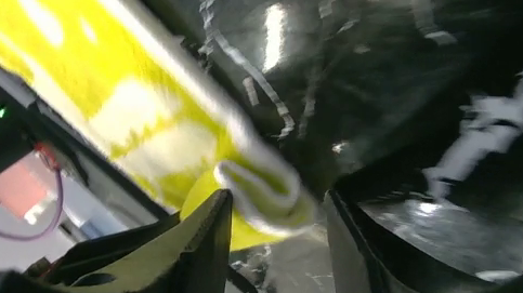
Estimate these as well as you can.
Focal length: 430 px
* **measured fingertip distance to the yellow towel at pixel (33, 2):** 0.13 m.
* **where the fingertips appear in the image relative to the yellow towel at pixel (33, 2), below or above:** Below.
